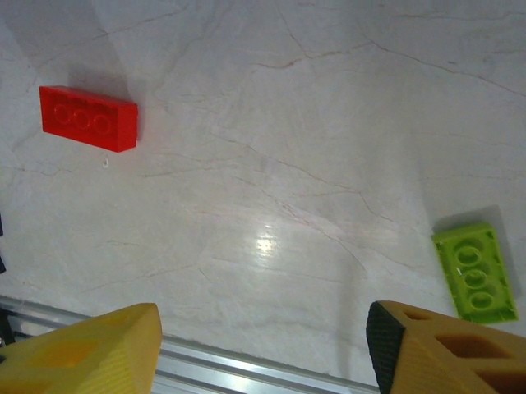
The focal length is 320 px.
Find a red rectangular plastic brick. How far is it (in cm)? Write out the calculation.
Pixel: (99, 121)
Endpoints: (41, 106), (136, 130)
Size in pixels = √((136 - 41)² + (130 - 106)²) = 98 px
True size ≈ 6.6 cm
Distance = focal length · true size / size in pixels = 320 · 6.6 / 98 = 21.6 cm
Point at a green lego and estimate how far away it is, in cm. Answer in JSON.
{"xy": [468, 250], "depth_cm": 18.9}
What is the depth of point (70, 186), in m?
0.269
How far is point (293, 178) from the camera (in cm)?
21.3
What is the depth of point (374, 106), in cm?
18.4
